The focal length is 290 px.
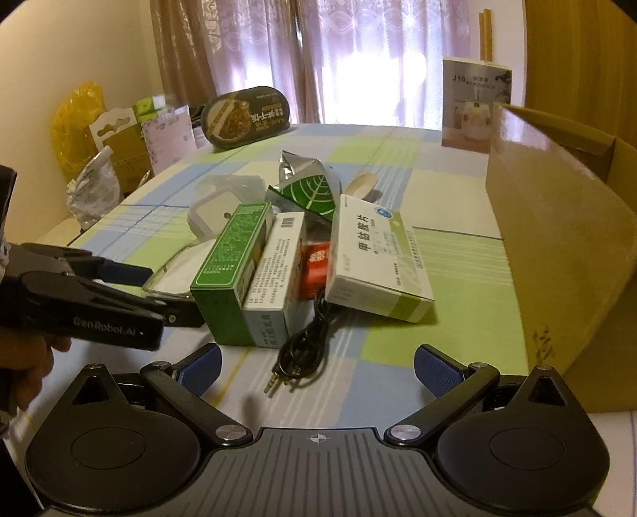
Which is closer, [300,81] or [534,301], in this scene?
[534,301]

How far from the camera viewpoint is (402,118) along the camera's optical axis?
129.8 cm

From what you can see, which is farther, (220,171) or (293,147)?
(293,147)

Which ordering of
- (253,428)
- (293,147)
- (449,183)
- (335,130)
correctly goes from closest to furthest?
(253,428) < (449,183) < (293,147) < (335,130)

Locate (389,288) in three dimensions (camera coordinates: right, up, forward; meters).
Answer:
(0.046, -0.008, 0.186)

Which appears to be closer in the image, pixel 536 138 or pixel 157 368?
pixel 157 368

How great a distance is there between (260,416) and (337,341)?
0.238 feet

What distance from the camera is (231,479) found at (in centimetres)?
4.3

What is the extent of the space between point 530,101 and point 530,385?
723mm

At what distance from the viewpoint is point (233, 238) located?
212 mm

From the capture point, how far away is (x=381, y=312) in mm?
198

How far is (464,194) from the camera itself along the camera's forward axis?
1.152ft

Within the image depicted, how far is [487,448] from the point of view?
0.047 meters

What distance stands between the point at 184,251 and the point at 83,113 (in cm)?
152.5

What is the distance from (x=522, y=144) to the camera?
19.1cm

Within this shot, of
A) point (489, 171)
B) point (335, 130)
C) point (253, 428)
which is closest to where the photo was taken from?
point (253, 428)

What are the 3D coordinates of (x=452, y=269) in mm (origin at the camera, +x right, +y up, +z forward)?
(121, 6, 246)

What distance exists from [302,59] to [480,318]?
1502mm

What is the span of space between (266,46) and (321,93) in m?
0.405

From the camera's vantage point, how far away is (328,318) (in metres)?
0.203

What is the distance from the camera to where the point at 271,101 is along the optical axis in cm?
59.2

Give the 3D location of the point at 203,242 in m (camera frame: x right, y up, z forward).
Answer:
(-0.107, 0.032, 0.267)

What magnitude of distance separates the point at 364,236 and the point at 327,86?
1402mm
